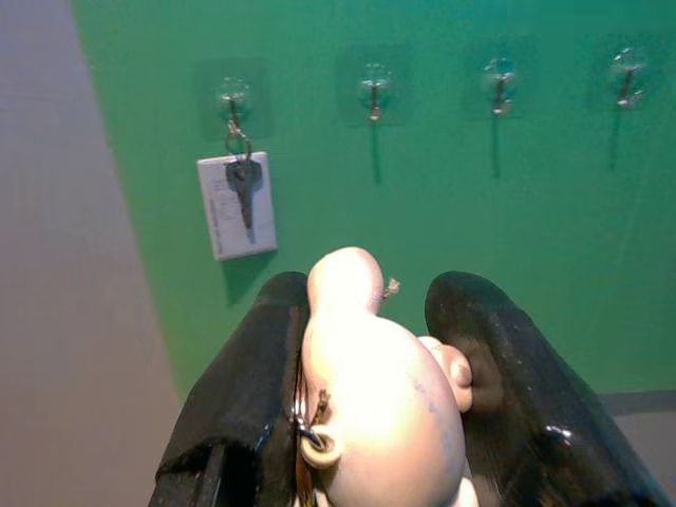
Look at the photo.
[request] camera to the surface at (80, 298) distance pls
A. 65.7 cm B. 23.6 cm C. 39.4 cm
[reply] C
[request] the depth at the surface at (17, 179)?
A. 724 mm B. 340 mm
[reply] B
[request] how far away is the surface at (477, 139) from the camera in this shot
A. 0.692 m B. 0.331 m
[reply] B
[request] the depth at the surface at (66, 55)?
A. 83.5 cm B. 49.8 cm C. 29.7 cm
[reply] C
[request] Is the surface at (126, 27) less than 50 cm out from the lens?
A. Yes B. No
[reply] A
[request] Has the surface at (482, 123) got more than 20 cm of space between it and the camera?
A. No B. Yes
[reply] B
